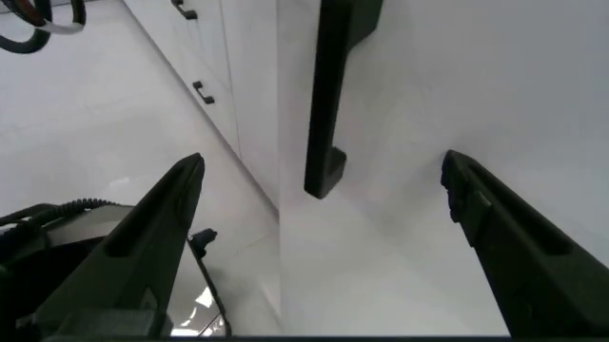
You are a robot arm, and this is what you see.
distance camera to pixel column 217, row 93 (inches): 30.3
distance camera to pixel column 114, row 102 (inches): 43.9
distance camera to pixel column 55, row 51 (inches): 53.5
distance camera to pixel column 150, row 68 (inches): 48.1
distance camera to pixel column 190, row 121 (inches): 41.0
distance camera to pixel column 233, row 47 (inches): 21.8
